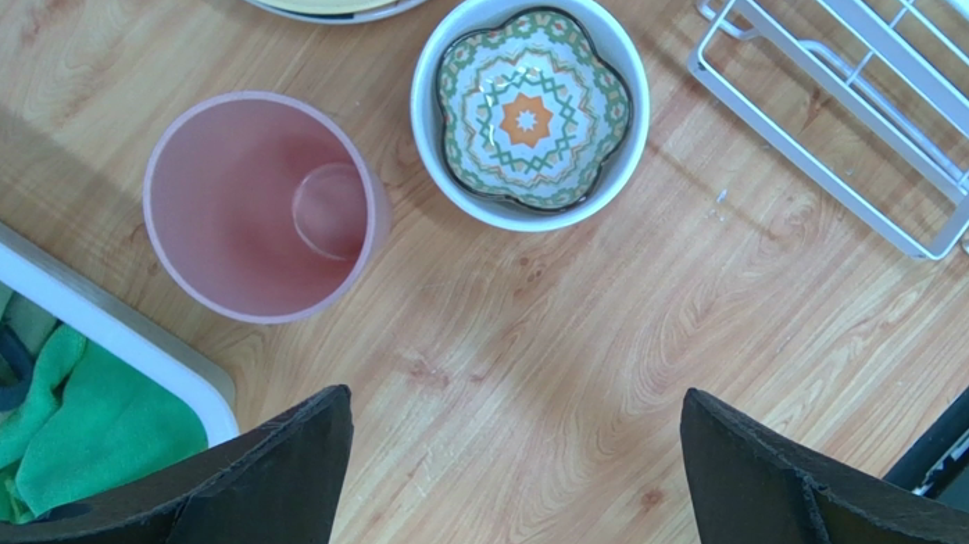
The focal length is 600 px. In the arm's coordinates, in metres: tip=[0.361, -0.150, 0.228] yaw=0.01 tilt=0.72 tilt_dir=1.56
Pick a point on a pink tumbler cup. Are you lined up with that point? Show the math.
Pink tumbler cup: pixel (263, 204)
Spot straight below the gripper: (512, 304)
Gap right in the image ~ -0.131 m
Gap up in the image ~ 0.056 m
Image right, in the arm's axes = (cos(yaw), sin(yaw)) = (cos(0.01), sin(0.01)) = (1.000, 0.010)
Image up, in the arm's axes = (-sin(yaw), cos(yaw)) = (-0.010, 1.000)
Move = gap right * image right + gap up * image up = -0.131 * (1.000, 0.010) + 0.056 * (-0.010, 1.000) = (-0.132, 0.055) m
Target = tip + move = (0.361, -0.150) + (-0.132, 0.055) = (0.229, -0.095) m
Distance to move = sqrt((-0.132)**2 + 0.055**2) = 0.143 m
Lined up (within 0.02 m)? 0.143 >= 0.02, so no
